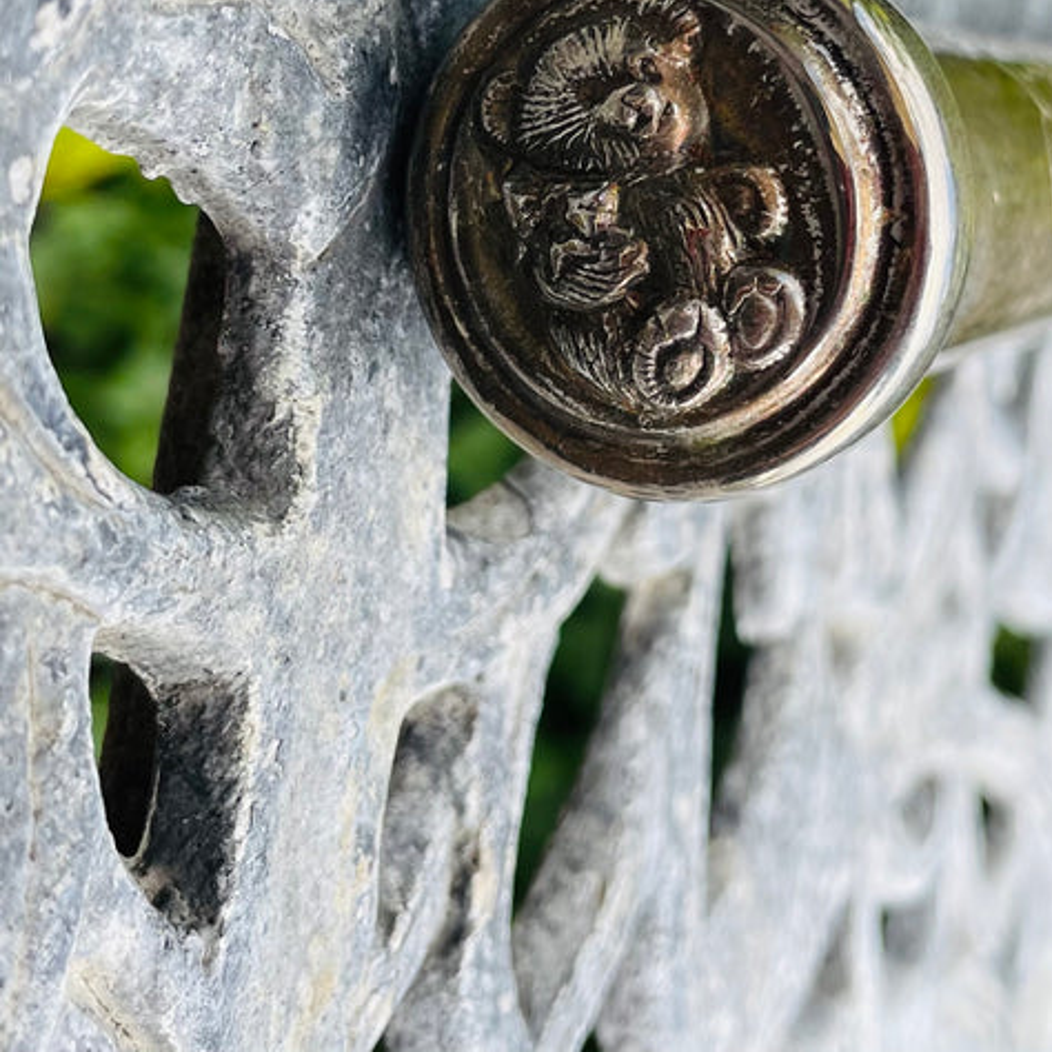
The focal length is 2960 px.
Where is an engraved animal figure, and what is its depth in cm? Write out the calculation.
Pixel: (642, 211)
Edge pixels: (580, 25), (704, 402)
Span in the image = √((704 − 580)² + (402 − 25)²) = 397 px
Real span ≈ 2.8 cm
Distance from the camera = focal length × real span / span in the image = 2960 × 2.8 / 397 = 20.9 cm
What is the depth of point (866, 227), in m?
0.20
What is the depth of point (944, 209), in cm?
20.7
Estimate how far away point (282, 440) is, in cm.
21.1
